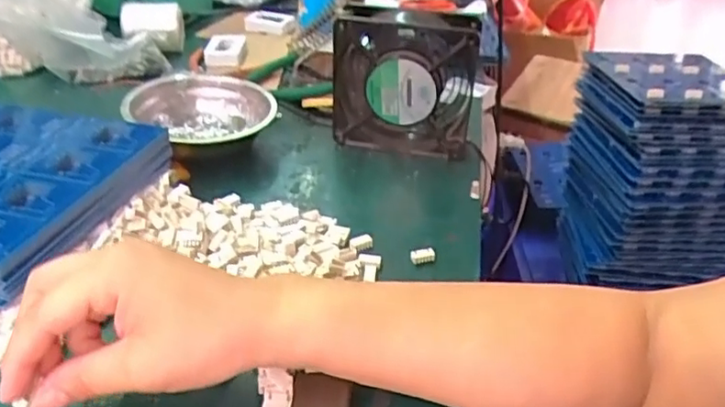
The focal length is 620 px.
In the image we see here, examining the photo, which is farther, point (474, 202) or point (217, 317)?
point (474, 202)

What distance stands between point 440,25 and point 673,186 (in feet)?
1.190

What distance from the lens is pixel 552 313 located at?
0.321 meters

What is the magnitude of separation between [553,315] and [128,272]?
0.209 meters

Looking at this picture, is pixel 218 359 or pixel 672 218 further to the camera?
pixel 672 218

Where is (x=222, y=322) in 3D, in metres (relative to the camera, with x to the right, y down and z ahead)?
(-0.062, 0.053, 0.274)

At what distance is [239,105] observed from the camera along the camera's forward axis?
59.1 centimetres

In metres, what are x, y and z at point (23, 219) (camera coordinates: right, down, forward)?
(-0.196, 0.009, 0.358)

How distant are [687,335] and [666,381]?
2.6 centimetres

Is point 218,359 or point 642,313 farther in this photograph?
point 642,313

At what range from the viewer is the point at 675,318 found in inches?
12.22

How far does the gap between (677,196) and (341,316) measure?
1.763 feet

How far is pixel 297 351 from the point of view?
0.295m

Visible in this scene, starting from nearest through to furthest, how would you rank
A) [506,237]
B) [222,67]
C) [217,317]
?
[217,317], [222,67], [506,237]

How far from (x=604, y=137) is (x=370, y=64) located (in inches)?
14.97

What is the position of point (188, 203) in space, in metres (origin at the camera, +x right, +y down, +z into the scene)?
(-0.119, 0.000, 0.422)

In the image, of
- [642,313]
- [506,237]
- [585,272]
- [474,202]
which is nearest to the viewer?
[642,313]

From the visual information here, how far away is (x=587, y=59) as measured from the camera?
2.641ft

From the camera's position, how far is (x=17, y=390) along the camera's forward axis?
27.6 cm

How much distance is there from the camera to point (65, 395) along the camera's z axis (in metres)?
0.282

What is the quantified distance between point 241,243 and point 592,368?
22.4cm

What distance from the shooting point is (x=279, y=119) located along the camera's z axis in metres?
0.625

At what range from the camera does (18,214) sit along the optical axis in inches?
14.30
